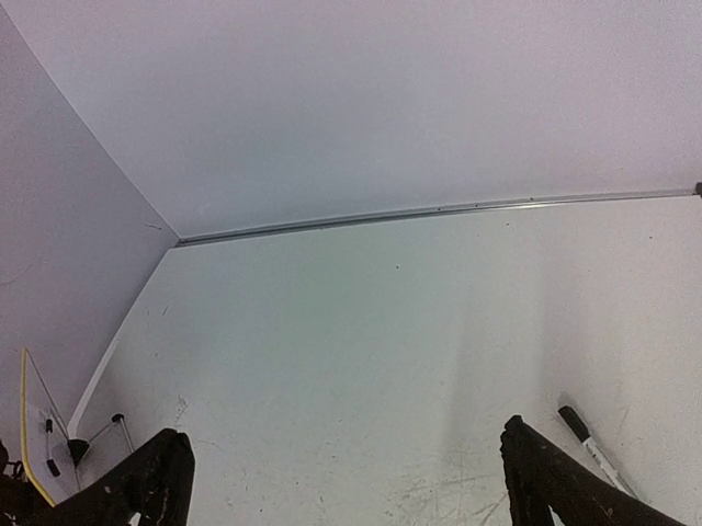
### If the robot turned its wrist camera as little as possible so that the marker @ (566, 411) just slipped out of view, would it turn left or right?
Left.

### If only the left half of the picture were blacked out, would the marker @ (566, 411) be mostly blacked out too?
No.

